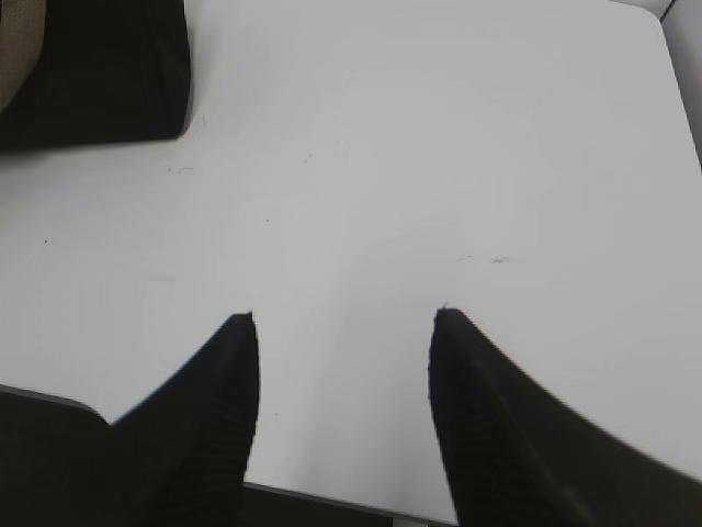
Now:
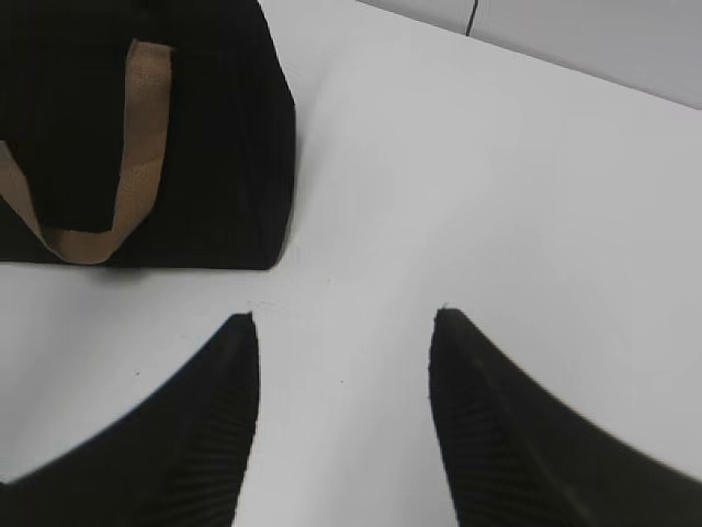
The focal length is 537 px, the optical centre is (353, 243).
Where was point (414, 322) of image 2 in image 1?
[330, 167]
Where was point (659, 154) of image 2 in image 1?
[525, 22]
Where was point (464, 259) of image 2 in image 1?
[369, 114]
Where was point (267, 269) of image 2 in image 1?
[173, 139]
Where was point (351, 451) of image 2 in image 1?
[286, 277]
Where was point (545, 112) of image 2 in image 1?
out of view
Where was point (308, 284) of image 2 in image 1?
[219, 148]
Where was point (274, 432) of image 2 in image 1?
[204, 272]
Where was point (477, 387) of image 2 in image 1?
on the gripper
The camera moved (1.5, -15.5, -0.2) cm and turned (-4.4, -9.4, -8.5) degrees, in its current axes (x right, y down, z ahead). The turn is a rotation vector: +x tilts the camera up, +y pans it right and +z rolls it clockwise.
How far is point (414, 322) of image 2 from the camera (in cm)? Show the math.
Match in image 1: (330, 167)
Lens distortion: small
Without the rotation = (330, 167) rotated by (4.4, 9.4, 8.5) degrees = (433, 128)
Parallax in y = 128 - 322 = -194 px
Pixels from centre = 128 - 243 = -115 px
Depth = (focal length · move down - pixels from centre · move ahead) / parallax = (537 · (-15.5) - (-115) · (-0.2)) / (-194) = (-8323.5 - 23) / (-194) = -8346.5 / (-194) = 43.0 cm
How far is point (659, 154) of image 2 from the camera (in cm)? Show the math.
Match in image 1: (525, 22)
Lens distortion: small
Without the rotation = (525, 22) rotated by (4.4, 9.4, 8.5) degrees = (675, -9)
Parallax in y = -9 - 154 = -163 px
Pixels from centre = -9 - 243 = -252 px
Depth = (focal length · move down - pixels from centre · move ahead) / parallax = (537 · (-15.5) - (-252) · (-0.2)) / (-163) = (-8323.5 - 50.4) / (-163) = -8373.9 / (-163) = 51.4 cm
